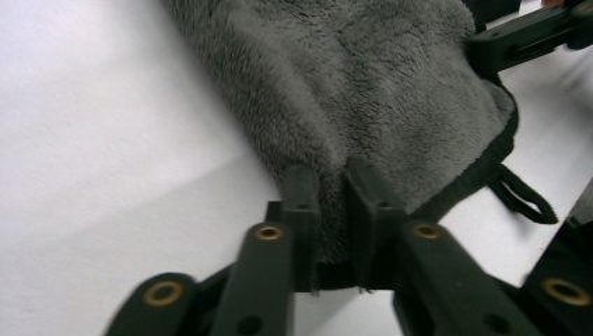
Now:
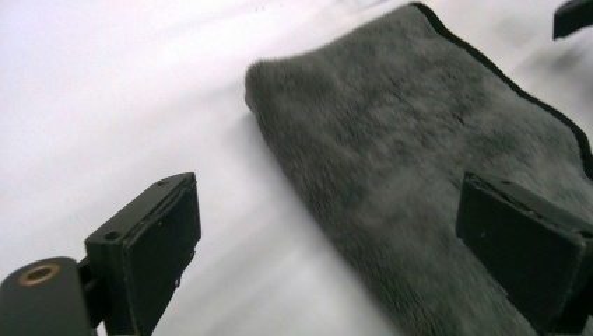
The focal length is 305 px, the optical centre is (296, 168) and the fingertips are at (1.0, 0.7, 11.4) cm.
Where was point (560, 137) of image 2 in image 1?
[459, 17]
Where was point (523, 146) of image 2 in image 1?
[420, 12]
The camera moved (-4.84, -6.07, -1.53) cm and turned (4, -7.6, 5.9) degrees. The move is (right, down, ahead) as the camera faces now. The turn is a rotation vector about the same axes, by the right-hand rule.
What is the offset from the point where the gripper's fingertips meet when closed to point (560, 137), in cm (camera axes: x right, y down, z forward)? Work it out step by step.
Same point in image 1: (459, 17)
Lens distortion: small
Corrected for the turn = (459, 17) rotated by (-4, 7.6, -5.9) degrees = (491, 13)
Shift in y = 13 − 137 = -124 px
Pixels from centre = 13 − 168 = -155 px
Depth = (focal length × move down − pixels from centre × move ahead) / shift = (305 × (-6.07) − (-155) × (-1.53)) / (-124) = (-1851.35 − 237.15) / (-124) = -2088.5 / (-124) = 16.8 cm
Right of the camera ≈ 14.7 cm
Down from the camera ≈ -1.7 cm
From the fingertips = (right, down, depth) − fingertips = (14.7, -1.7, 16.8) − (1.0, 0.7, 11.4) = (13.7, -2.4, 5.4) cm
Between the fingers? no
